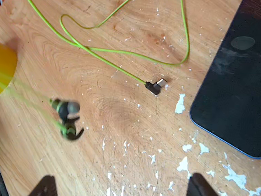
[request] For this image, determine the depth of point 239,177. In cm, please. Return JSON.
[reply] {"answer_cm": 21.0}
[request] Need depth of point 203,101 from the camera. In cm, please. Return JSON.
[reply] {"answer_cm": 23.0}
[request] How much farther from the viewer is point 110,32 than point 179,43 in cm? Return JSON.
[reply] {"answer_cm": 5.6}
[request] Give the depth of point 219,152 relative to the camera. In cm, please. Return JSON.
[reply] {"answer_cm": 22.1}
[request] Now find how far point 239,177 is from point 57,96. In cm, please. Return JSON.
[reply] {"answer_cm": 24.5}
